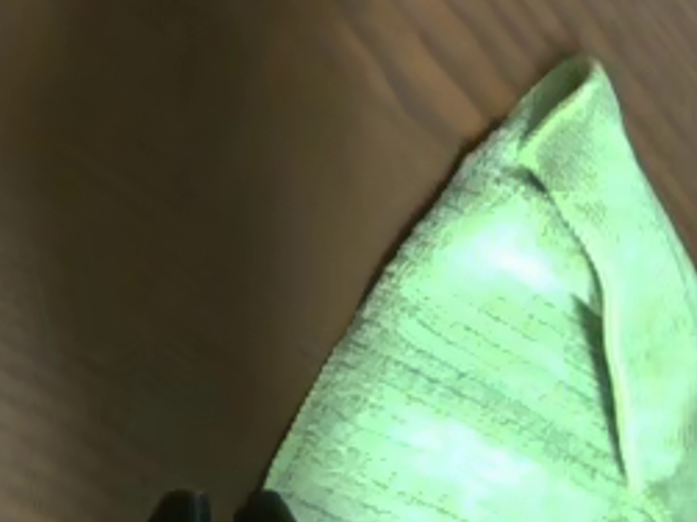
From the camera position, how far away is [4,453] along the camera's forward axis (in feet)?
0.739

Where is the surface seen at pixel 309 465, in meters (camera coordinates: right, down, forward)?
(-0.013, 0.062, 0.278)

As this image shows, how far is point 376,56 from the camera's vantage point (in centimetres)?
28.0

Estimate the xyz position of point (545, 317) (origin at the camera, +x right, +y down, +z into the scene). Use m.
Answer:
(0.068, 0.019, 0.333)

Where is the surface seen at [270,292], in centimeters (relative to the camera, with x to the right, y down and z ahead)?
(-2.4, 0.9, 26.7)

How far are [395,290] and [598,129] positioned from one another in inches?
3.78

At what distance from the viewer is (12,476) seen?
227mm

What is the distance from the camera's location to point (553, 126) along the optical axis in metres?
0.313

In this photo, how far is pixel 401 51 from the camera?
0.285 m

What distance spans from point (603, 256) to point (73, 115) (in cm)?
19.5

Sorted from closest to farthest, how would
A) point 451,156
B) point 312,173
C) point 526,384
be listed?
point 312,173 → point 451,156 → point 526,384

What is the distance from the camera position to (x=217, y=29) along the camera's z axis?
0.248 metres

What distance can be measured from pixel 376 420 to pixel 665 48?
0.183 meters

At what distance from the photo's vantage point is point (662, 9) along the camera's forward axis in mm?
354

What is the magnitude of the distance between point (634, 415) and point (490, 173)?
11.5 centimetres

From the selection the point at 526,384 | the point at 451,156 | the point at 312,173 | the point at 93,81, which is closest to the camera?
the point at 93,81

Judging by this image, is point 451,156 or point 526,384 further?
point 526,384

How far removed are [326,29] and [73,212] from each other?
95 mm

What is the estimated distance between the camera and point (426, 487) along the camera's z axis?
308 mm

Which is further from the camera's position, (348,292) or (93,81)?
(348,292)

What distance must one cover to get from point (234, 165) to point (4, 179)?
66 millimetres

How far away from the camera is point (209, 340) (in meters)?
0.257

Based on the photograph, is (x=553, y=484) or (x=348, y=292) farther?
(x=553, y=484)
